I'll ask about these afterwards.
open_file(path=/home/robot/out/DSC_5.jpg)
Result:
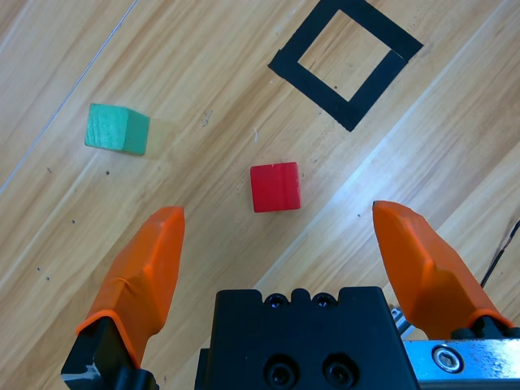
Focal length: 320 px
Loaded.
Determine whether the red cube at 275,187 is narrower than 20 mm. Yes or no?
No
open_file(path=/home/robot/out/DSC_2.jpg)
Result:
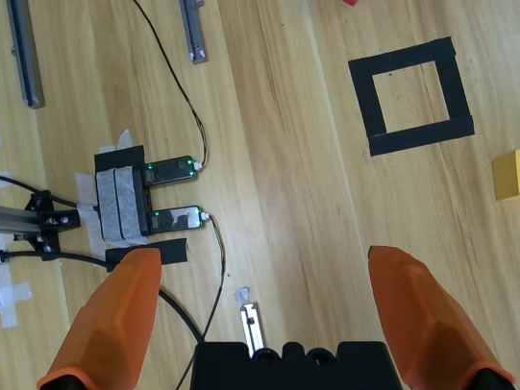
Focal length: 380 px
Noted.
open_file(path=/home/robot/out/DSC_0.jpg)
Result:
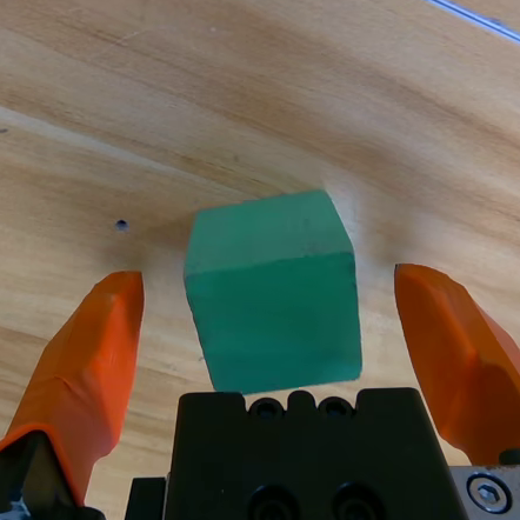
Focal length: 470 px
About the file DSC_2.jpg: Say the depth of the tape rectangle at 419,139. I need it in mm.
372 mm, roughly.
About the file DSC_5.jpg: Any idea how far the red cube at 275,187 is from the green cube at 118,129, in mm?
roughly 154 mm
